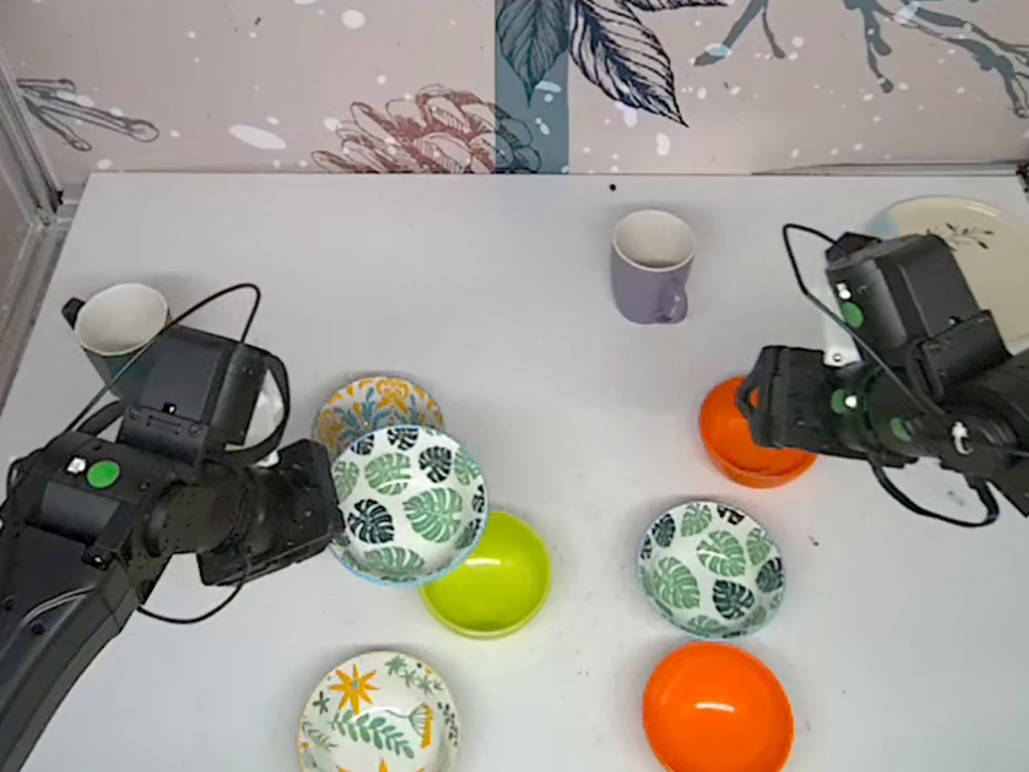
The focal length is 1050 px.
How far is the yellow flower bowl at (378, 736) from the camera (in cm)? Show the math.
Actual size: about 12.1 cm
Opposite edges: (307, 700), (449, 771)
Apparent size = sqrt((449 - 307)^2 + (771 - 700)^2) = 159 px
Depth = focal length * actual size / apparent size = 1050 * 12.1 / 159 = 79.9 cm
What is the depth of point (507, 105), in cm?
122.2
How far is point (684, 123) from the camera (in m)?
1.25
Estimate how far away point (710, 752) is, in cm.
78.9
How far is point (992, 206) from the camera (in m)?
1.20
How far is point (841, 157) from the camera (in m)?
1.28
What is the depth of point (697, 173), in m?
1.27
